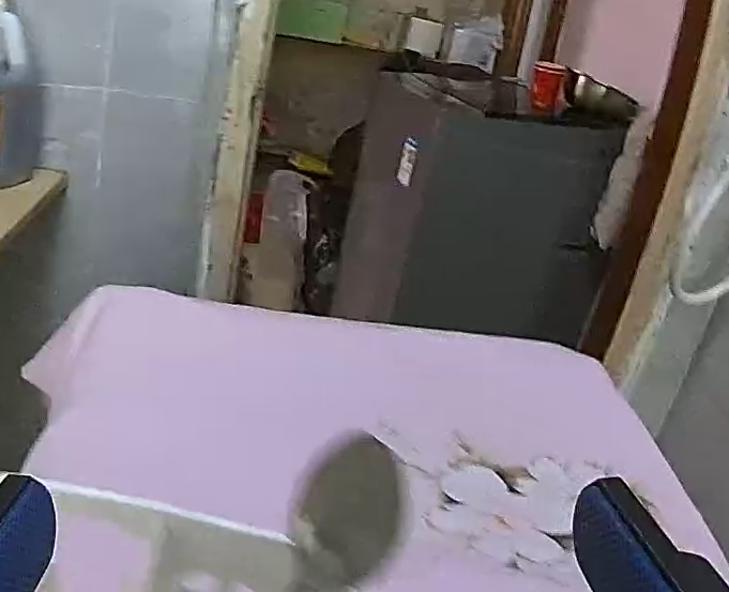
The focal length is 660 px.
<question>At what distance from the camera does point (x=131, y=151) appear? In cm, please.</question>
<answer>83.9 cm</answer>
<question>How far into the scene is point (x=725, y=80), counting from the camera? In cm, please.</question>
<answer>88.6 cm</answer>
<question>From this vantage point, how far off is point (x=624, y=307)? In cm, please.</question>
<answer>111.2 cm</answer>
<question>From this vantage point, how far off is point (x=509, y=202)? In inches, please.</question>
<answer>52.6 in</answer>
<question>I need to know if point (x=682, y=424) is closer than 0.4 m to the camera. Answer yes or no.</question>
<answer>no</answer>
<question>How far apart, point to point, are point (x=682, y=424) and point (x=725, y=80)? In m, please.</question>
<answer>0.599 m</answer>
